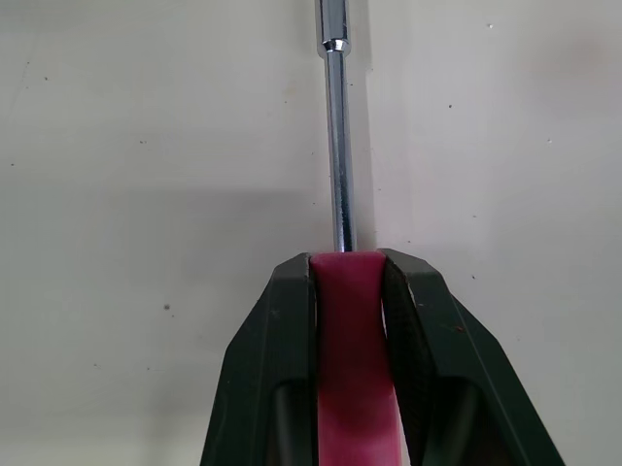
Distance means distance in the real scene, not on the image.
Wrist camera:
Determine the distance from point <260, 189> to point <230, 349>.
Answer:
approximately 0.051 m
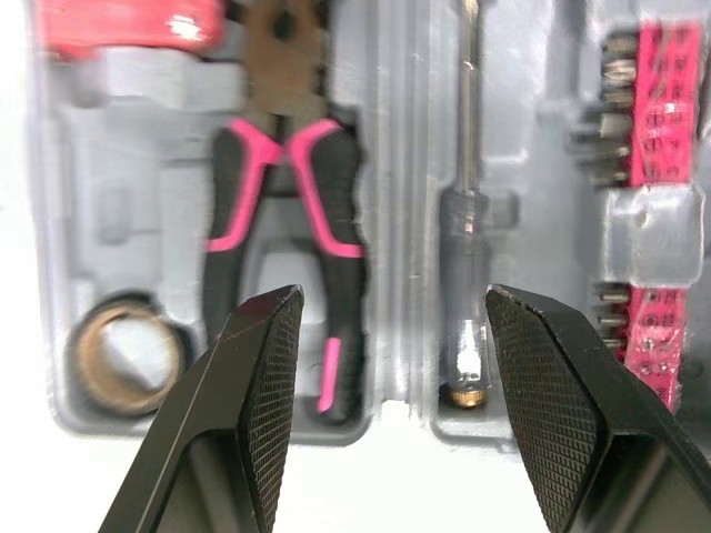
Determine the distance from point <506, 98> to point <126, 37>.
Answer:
approximately 0.127 m
